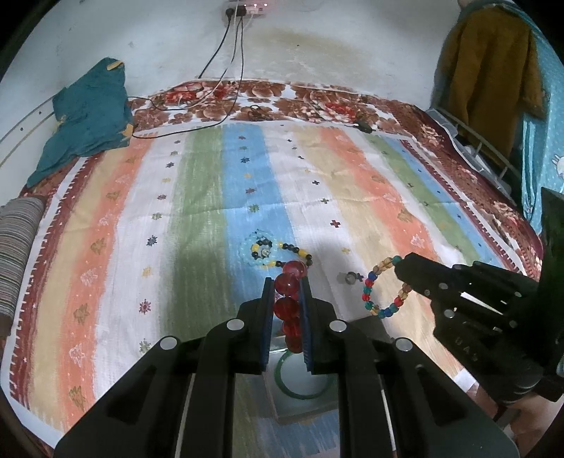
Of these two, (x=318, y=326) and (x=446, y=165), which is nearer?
(x=318, y=326)

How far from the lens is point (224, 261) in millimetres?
321

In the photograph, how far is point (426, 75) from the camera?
82.4 centimetres

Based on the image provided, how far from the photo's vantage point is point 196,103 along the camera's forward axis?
69.4cm

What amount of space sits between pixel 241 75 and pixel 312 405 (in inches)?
43.21

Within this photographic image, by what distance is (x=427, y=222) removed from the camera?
1.516 ft

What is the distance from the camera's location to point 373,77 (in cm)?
85.3

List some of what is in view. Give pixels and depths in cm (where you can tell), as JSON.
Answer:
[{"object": "pale blue bead bracelet", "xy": [250, 259]}, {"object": "green bangle", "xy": [299, 396]}, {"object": "floral blanket", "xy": [282, 102], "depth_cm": 76.5}, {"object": "black-and-yellow bead bracelet", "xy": [294, 252]}, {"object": "brown garment", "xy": [494, 63]}, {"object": "teal cloth", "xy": [88, 120]}]

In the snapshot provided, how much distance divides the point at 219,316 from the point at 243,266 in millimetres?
86

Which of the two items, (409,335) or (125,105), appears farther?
(125,105)

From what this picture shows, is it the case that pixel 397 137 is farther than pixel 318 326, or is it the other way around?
pixel 397 137

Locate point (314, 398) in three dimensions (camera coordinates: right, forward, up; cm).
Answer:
(3.5, 20.3, -20.1)

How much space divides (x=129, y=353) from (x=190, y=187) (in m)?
0.337

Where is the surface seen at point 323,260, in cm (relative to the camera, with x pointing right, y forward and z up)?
(6.1, 34.7, -4.6)

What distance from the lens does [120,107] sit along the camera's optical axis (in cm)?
54.4

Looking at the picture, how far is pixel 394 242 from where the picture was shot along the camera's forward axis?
1.297ft

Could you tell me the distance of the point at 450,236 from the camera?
0.444 metres

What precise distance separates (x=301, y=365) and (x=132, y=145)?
28.08 inches
